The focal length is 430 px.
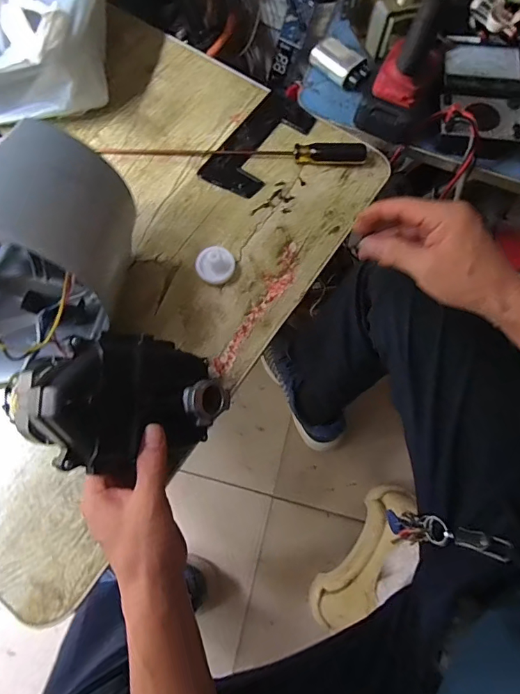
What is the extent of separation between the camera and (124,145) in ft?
1.860

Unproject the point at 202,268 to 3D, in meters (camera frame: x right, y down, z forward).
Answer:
(-0.068, -0.094, 0.500)

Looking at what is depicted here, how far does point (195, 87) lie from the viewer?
60.0 centimetres

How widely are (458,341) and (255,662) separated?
0.721m

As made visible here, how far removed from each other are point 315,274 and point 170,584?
0.355m

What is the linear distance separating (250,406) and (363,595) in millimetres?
405

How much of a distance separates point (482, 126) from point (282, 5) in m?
0.515

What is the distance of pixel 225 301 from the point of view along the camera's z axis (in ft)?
1.662

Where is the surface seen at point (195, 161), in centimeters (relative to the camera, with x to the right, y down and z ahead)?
(-8.7, -25.1, 56.3)

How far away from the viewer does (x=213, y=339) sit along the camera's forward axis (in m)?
0.491

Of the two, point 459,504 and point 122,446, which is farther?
point 459,504

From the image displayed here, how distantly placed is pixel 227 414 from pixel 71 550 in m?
0.511

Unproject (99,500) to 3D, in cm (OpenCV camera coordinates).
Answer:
(-13.3, 12.5, 36.0)

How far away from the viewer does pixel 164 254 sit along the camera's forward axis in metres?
0.524

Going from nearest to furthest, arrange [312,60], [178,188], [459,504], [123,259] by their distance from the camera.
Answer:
[123,259], [459,504], [178,188], [312,60]

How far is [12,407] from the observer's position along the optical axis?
1.299 feet

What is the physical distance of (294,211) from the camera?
545 millimetres

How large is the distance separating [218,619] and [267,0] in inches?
47.11

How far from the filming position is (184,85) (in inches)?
23.69

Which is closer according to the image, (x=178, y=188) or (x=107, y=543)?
(x=107, y=543)

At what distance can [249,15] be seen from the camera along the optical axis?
0.888 meters

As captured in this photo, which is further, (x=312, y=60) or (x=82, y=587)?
(x=312, y=60)

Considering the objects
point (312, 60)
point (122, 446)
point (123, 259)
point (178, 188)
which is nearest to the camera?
point (122, 446)
